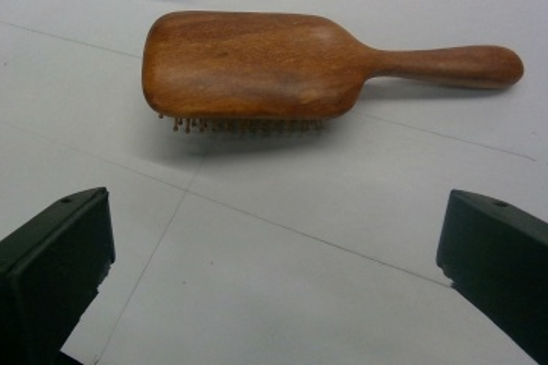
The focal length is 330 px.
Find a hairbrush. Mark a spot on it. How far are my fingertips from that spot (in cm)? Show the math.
Where the fingertips would meet: at (268, 207), depth ≈ 11.2 cm
Hairbrush: at (279, 64), depth ≈ 18.9 cm
Forward = object depth − fingertip depth = 18.9 − 11.2 = 7.7 cm
Right of the fingertips ≈ 1.2 cm
Down from the fingertips ≈ -7.6 cm
Distance = √(forward² + right² + down²) = √(7.7² + 1.2² + (-7.6)²) = 10.9 cm
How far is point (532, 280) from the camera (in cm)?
6.7
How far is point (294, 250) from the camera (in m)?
0.188
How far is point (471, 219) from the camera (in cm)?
8.1
